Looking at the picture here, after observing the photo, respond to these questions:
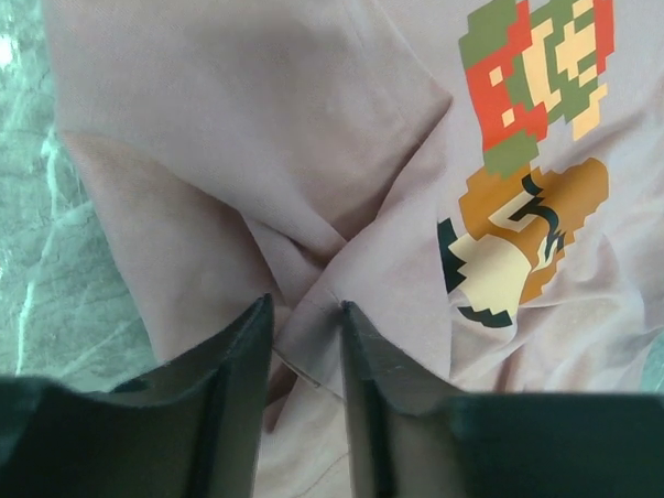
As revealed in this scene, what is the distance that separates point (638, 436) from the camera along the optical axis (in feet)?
0.104

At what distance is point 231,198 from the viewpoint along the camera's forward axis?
0.147 metres

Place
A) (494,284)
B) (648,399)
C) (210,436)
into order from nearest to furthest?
(648,399) → (210,436) → (494,284)

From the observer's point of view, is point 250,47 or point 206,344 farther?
point 250,47

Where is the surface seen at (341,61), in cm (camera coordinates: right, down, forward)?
(0.4, -6.9, 15.9)

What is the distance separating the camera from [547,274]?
0.238 m

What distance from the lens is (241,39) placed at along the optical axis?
0.459 ft

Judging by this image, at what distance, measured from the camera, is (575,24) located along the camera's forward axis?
0.210 meters

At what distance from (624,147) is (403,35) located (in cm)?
16.4

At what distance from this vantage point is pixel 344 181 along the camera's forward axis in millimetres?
175

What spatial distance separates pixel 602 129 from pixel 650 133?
39 millimetres

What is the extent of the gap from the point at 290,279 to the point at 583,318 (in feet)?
0.692

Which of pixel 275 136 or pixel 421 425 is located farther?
pixel 275 136

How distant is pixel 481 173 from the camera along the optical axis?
212mm

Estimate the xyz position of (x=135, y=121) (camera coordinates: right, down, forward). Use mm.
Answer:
(-60, -39, 130)

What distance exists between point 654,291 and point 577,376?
0.081 meters

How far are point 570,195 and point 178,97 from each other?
191 mm

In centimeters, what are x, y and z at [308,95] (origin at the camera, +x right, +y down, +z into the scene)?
(-0.8, -5.6, 15.7)

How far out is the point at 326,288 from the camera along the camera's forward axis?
6.15 inches

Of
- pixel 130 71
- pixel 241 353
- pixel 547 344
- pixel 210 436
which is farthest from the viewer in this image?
pixel 547 344

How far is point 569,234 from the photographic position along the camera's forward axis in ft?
0.766

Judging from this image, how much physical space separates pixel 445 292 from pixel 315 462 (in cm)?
9.7

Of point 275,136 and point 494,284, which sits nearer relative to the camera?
point 275,136
